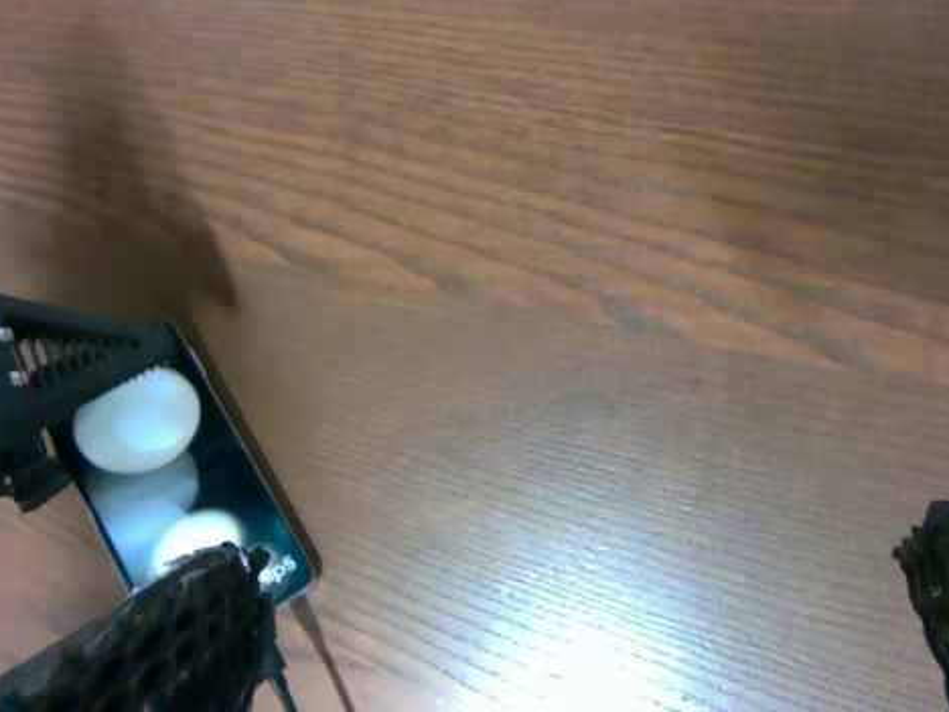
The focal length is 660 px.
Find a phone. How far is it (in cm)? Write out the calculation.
Pixel: (207, 487)
Edge pixels: (100, 533), (248, 449)
Size in pixels = sqrt((248 - 100)^2 + (533 - 449)^2) = 170 px
Actual size: about 8.2 cm
Depth = focal length * actual size / size in pixels = 660 * 8.2 / 170 = 31.8 cm
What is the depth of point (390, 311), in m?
0.32
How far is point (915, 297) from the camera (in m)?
0.26
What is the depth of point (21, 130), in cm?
40.1
